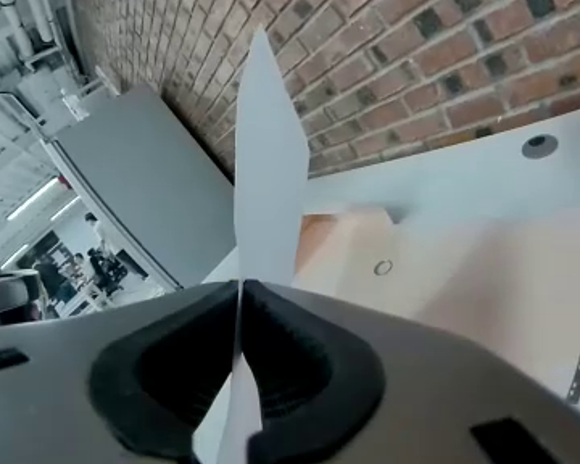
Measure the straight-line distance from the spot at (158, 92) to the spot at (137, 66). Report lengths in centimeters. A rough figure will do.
Around 20 centimeters, point to point.
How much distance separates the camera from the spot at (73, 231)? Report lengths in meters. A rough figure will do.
About 3.59 meters.
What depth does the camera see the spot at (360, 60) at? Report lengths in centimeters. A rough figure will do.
42 centimeters or so.
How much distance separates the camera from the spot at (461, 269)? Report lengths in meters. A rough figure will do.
I'd say 0.28 meters.
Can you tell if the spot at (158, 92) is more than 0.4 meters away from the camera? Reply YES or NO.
YES.
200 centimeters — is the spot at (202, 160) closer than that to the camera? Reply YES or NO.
YES.
